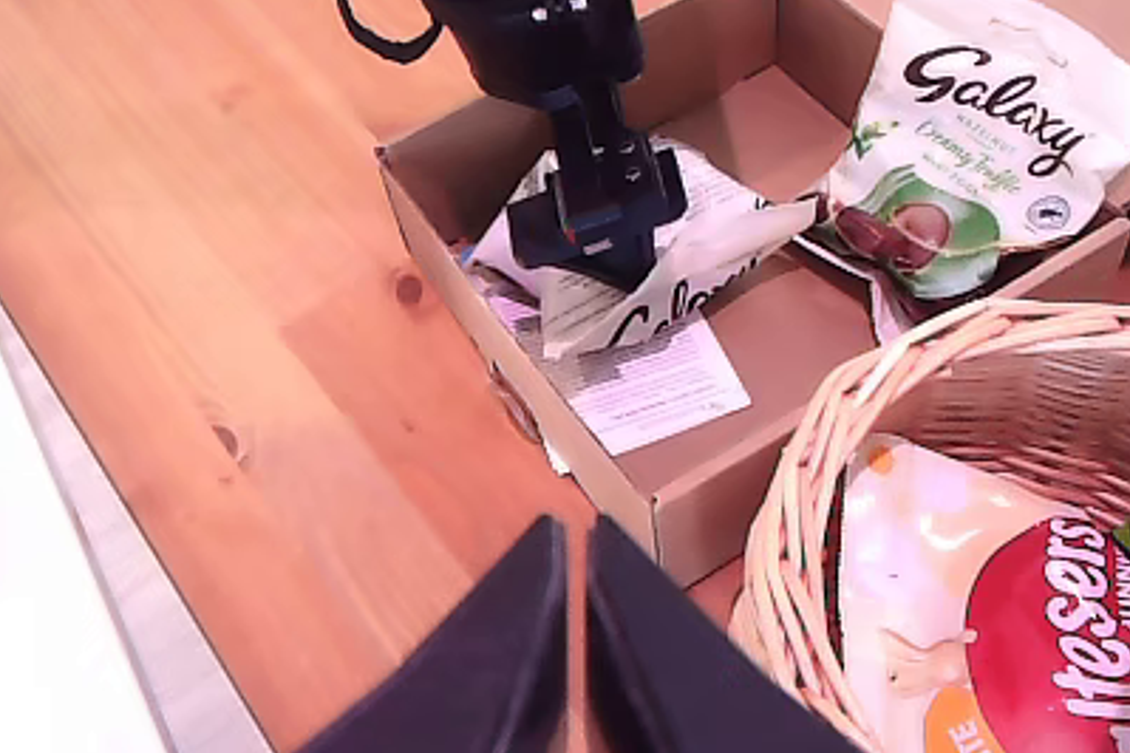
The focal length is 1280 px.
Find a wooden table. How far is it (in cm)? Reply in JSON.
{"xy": [86, 58], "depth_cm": 67.3}
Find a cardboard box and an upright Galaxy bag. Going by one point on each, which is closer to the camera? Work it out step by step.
Cardboard box: at (683, 502), depth ~ 40.0 cm
Upright Galaxy bag: at (981, 142), depth ~ 47.7 cm
Comparison: 40.0 < 47.7
Closer: cardboard box
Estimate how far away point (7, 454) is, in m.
0.51
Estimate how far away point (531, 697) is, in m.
0.10
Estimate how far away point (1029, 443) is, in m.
0.40
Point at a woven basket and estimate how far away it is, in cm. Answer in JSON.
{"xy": [853, 423], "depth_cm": 34.9}
